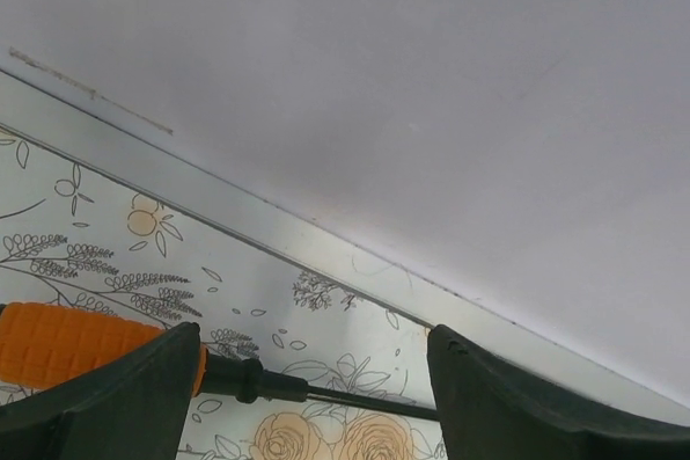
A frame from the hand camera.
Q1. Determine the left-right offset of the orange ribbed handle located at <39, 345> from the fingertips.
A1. The lateral offset of the orange ribbed handle located at <39, 345> from the gripper fingertips is 76 millimeters to the left.

